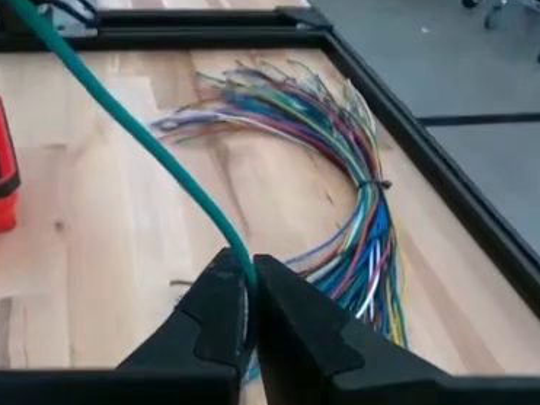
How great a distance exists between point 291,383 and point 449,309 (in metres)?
0.299

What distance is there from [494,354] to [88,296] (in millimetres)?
264

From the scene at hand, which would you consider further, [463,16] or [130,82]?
[463,16]

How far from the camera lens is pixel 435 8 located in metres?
3.050

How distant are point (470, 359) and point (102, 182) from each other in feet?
0.950

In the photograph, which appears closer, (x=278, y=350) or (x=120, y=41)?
(x=278, y=350)

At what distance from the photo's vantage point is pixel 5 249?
0.304 meters

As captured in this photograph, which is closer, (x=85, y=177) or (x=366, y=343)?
(x=366, y=343)

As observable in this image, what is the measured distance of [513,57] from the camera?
2.655m

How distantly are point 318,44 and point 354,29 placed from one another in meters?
2.159

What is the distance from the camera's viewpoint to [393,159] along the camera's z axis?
465mm

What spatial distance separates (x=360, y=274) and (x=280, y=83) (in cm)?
25.7

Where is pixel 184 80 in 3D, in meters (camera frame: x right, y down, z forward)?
(-0.094, -0.132, 0.502)

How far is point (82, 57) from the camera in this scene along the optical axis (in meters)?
0.502

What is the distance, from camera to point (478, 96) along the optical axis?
2270 mm

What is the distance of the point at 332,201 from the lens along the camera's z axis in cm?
40.4

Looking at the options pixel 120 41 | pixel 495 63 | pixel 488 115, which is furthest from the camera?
pixel 495 63

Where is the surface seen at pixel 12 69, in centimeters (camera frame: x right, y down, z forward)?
(-27.2, -14.1, 46.2)

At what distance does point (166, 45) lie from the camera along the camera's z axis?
54.0 centimetres

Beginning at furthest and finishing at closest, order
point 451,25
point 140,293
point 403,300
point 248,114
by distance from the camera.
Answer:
point 451,25
point 248,114
point 403,300
point 140,293

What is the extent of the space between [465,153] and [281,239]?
1711mm

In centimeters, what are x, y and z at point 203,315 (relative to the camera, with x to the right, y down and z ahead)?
(-1.0, 1.7, 7.2)

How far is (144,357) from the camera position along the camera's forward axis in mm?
59
